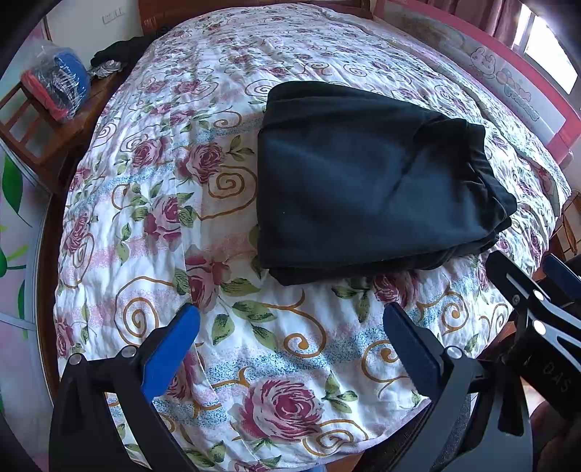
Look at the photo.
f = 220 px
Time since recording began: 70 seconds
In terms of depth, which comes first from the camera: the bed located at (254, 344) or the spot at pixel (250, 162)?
bed located at (254, 344)
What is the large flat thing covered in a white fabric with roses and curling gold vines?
A bed
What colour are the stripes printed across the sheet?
No stripes; it has a floral print
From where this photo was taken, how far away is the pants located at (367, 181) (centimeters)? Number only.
18.4
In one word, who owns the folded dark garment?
Unknown
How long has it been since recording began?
70 seconds
